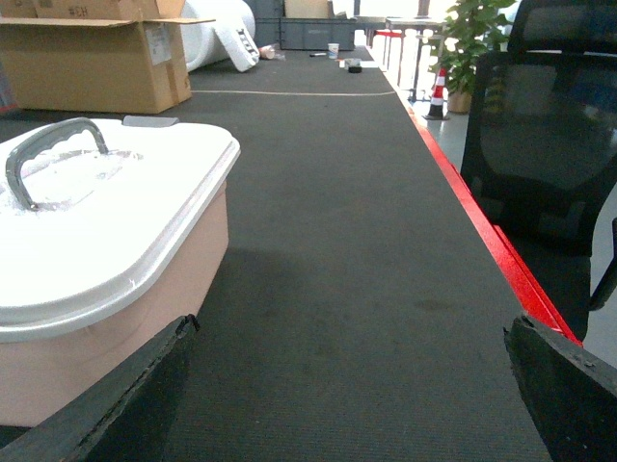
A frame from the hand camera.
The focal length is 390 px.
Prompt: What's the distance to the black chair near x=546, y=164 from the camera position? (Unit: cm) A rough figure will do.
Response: 116 cm

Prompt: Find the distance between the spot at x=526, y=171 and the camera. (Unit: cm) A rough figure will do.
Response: 121 cm

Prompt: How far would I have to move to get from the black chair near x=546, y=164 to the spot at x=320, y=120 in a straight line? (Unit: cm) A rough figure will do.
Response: 70 cm

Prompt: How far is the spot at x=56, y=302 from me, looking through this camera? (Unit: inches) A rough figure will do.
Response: 8 in

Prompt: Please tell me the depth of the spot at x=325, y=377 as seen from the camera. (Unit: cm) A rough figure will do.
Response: 35 cm

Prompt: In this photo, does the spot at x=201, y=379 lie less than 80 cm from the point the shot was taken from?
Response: Yes

